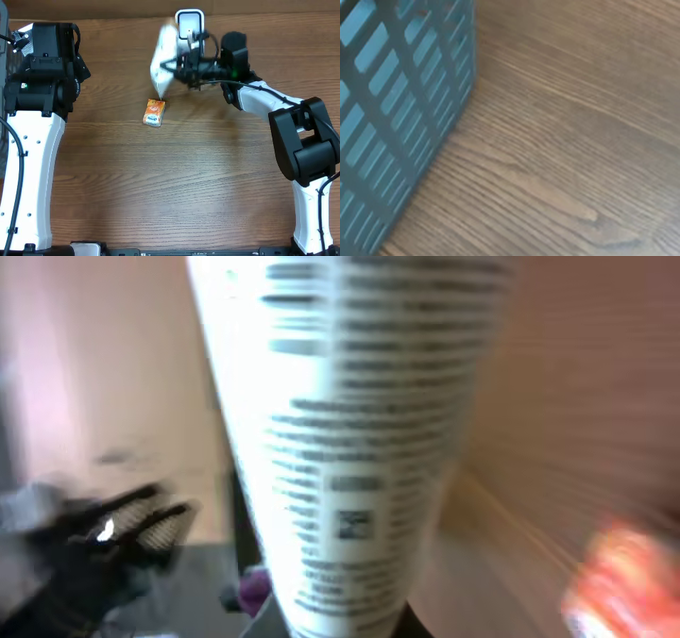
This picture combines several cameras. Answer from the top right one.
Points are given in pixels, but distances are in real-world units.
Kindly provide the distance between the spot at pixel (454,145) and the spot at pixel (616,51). Roughly 188mm.
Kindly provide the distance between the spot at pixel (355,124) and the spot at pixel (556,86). Roughly 254mm.
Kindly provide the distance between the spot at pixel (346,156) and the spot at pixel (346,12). Roughly 102mm.
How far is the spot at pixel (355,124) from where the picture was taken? Roughly 250mm.
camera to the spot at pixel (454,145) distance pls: Roughly 444mm.
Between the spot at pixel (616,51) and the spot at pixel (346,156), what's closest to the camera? The spot at pixel (346,156).
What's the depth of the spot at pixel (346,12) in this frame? Roughly 173mm.
